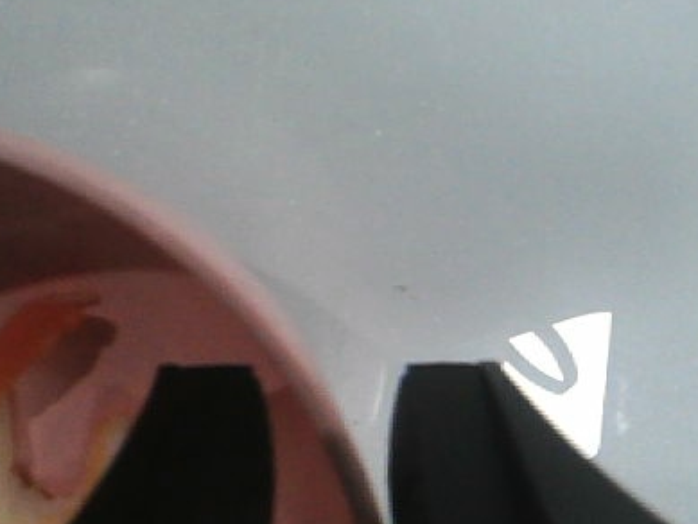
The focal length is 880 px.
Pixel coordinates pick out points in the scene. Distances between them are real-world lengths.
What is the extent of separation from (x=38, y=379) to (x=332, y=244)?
5.6cm

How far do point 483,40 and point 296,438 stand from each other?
75 mm

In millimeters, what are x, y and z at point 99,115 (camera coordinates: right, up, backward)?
(-44, 26, -152)

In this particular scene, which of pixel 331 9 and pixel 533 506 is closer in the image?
pixel 533 506

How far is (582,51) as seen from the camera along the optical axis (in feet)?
0.500

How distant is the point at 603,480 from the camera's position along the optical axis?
0.087 metres

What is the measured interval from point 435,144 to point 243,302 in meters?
0.045

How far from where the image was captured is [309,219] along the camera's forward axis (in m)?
0.158

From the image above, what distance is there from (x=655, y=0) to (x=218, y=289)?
9.1 cm

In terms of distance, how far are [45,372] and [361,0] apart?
0.084m

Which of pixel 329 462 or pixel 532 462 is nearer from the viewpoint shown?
pixel 532 462

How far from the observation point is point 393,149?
15.5cm

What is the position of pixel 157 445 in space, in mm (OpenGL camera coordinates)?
(-20, -19, -92)

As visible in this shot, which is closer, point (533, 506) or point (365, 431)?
point (533, 506)

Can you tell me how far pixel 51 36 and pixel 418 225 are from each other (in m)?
0.072

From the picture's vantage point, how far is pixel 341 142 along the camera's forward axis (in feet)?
0.507

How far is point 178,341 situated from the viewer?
156 mm

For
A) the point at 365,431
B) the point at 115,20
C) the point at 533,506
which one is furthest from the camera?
the point at 365,431

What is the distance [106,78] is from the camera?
15.0 cm

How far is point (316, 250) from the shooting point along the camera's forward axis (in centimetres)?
16.0

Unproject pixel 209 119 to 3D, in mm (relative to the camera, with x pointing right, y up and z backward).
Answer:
(-24, 25, -152)

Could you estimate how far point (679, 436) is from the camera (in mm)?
168

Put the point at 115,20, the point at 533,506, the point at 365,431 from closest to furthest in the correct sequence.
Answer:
the point at 533,506 → the point at 115,20 → the point at 365,431
